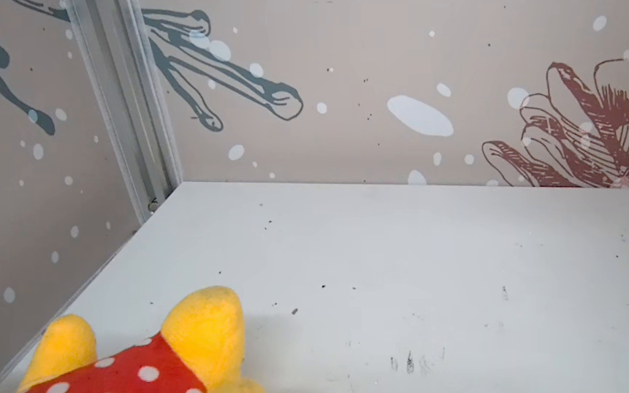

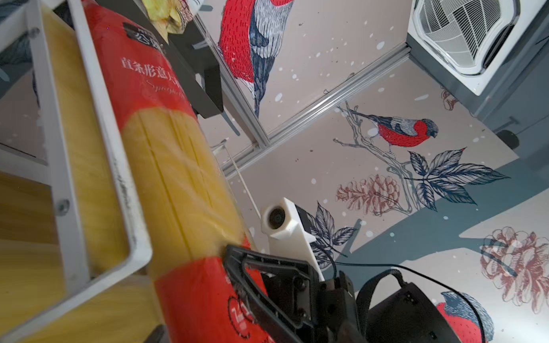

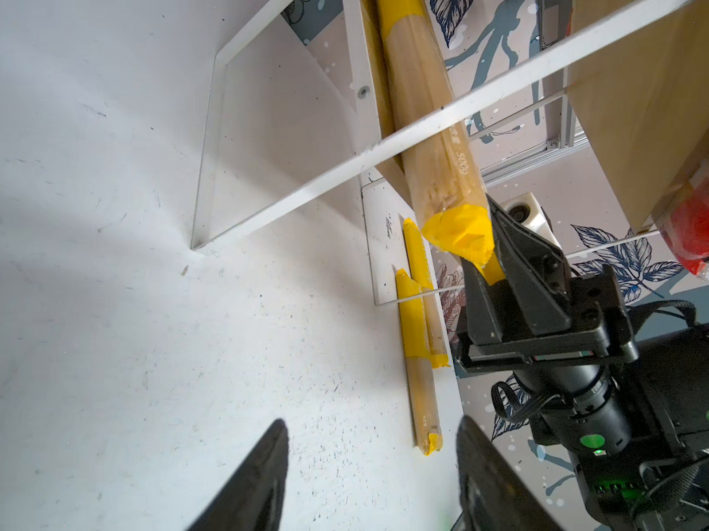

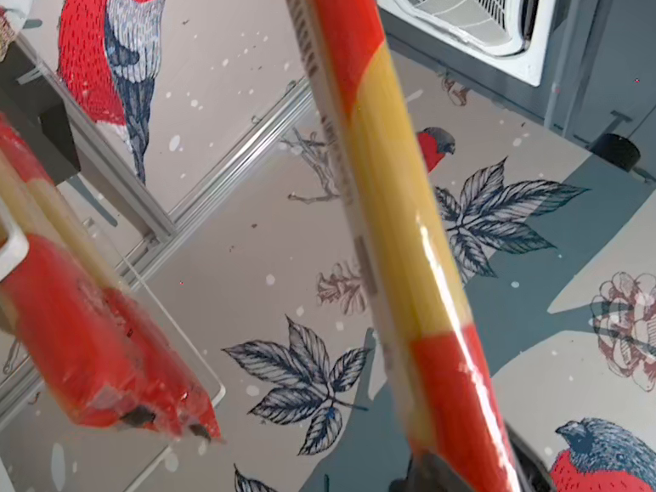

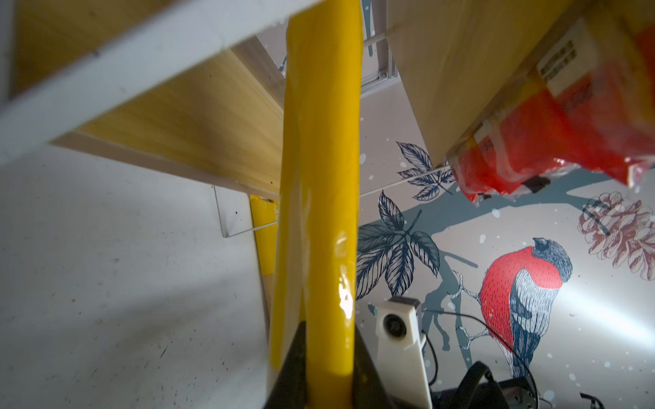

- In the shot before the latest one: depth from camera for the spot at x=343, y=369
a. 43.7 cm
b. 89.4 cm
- b
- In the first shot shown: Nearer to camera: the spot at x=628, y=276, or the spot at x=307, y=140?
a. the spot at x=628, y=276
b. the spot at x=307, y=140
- a
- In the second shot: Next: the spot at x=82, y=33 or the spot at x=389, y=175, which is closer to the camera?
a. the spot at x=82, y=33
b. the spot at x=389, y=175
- a
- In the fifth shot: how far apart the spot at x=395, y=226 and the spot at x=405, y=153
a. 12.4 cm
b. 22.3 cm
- b
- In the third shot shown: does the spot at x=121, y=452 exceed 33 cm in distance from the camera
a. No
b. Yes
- a
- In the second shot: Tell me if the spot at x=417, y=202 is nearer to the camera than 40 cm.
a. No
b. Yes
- a
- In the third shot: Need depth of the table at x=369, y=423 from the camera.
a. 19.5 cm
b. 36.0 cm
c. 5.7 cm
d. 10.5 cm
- b
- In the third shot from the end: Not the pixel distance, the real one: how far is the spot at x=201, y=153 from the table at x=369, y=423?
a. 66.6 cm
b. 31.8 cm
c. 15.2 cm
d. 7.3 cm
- b
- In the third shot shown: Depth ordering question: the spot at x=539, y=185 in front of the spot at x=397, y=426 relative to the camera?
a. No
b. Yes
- a
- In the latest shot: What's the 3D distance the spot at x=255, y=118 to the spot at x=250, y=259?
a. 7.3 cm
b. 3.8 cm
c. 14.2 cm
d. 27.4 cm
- d
